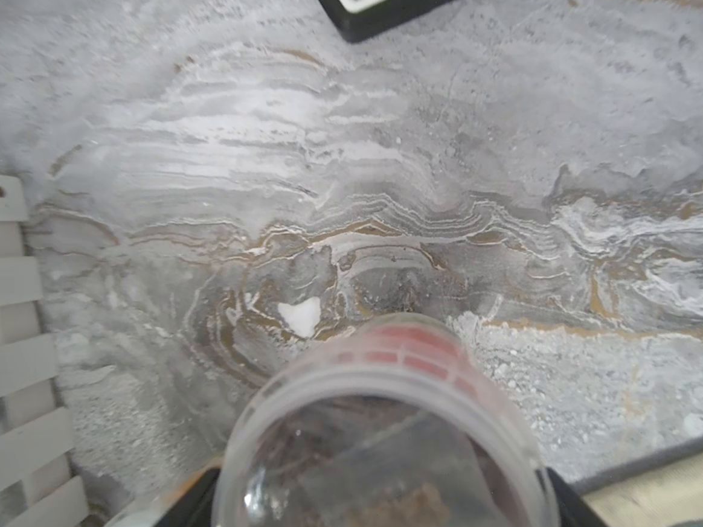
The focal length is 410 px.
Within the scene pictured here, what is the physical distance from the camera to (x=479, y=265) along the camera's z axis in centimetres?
18.0

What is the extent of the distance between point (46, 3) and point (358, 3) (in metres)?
0.165

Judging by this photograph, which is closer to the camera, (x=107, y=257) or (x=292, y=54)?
(x=292, y=54)

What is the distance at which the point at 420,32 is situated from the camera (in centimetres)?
18.0

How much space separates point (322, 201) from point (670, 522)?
0.634 feet

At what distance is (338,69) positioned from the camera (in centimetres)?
18.8

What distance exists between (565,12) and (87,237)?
0.250m

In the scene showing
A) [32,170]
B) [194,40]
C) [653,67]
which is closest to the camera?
[653,67]

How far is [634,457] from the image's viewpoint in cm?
16.5

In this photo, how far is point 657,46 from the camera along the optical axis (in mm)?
160

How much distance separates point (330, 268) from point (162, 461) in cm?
13.2

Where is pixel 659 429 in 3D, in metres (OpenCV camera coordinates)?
(0.131, 0.066, 0.162)

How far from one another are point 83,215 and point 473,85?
20.3 centimetres

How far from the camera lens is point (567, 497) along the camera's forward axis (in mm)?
78

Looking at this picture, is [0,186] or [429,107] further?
[0,186]

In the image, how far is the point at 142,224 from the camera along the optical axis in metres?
0.213

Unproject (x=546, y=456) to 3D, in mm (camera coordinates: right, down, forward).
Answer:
(87, 80, 174)

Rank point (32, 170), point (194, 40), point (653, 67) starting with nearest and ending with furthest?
1. point (653, 67)
2. point (194, 40)
3. point (32, 170)

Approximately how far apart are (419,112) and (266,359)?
13.2cm

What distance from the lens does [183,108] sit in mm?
205

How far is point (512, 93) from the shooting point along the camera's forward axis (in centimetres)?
17.3

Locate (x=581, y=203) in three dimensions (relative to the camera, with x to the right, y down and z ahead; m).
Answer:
(0.101, -0.025, 0.169)
